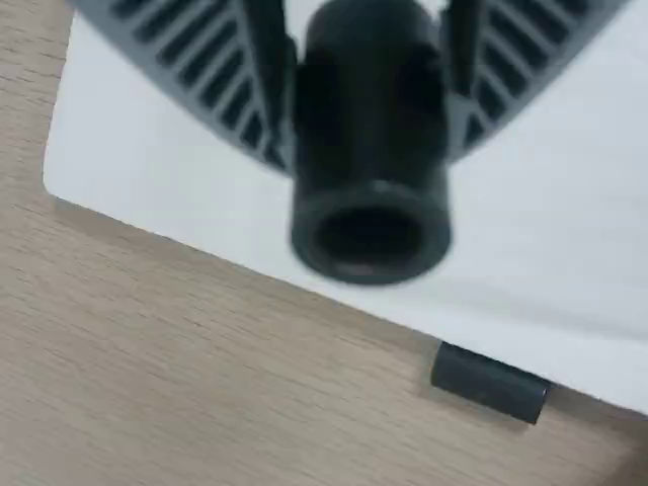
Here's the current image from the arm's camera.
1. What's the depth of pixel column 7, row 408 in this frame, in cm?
approx. 24.0cm
